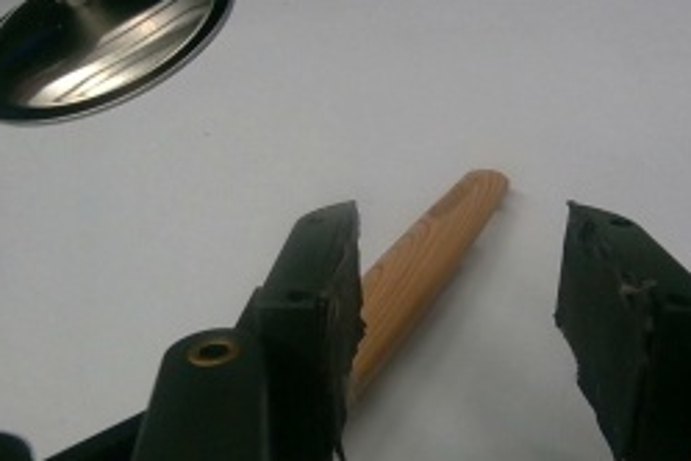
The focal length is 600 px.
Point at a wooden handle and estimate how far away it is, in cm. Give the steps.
Location: (403, 281)
Opposite edges: (381, 256), (434, 296)
Apparent span = sqrt((434 - 381)^2 + (296 - 256)^2) = 66 px
True span ≈ 1.9 cm
Depth = focal length * true span / apparent span = 600 * 1.9 / 66 = 17.3 cm
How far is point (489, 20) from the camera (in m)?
0.264
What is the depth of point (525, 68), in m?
0.241
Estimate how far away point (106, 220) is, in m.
0.232
